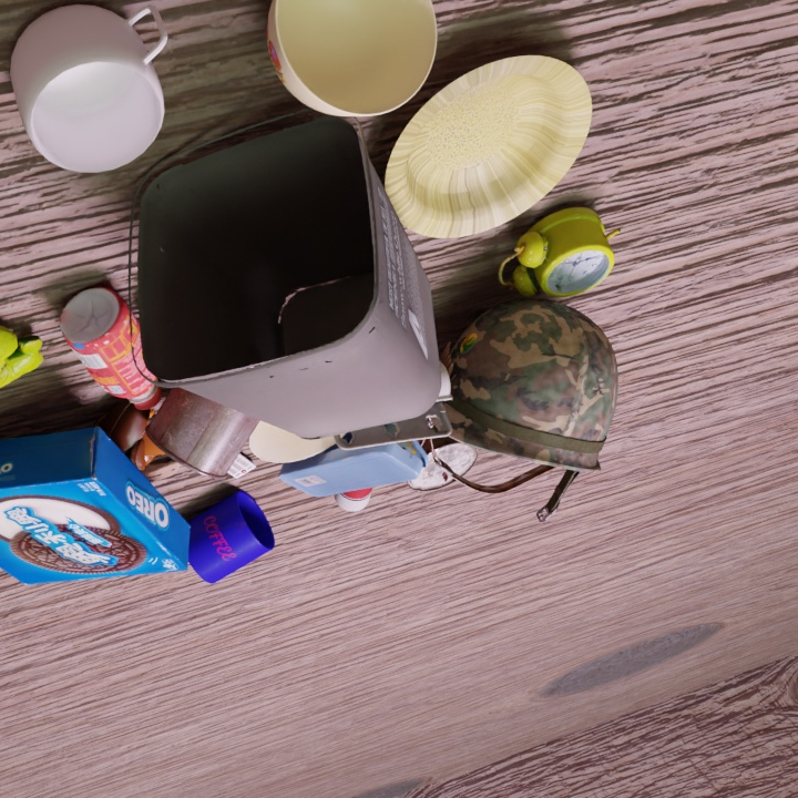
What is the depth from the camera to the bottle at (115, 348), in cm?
90.3
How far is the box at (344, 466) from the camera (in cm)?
109.7
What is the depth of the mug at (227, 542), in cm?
121.2
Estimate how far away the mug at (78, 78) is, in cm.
67.2
